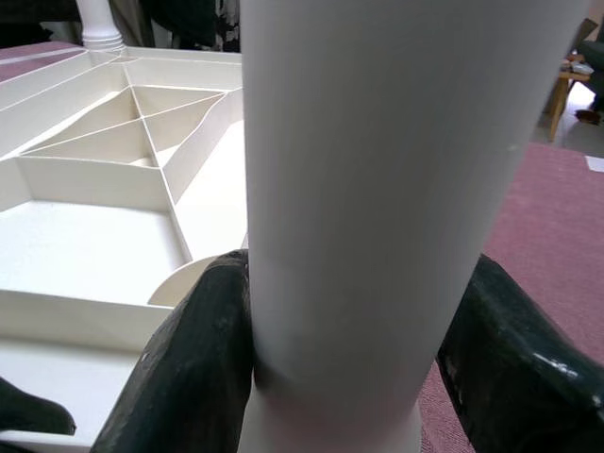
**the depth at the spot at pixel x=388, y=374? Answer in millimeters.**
Approximately 62 mm

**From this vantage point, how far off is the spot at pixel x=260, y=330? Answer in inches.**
Approximately 2.5 in

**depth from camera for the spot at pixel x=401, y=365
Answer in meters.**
Approximately 0.062 m

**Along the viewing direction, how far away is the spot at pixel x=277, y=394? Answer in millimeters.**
Approximately 69 mm

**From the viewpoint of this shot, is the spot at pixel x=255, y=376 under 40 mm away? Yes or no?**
No

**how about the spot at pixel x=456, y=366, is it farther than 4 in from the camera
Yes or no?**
No

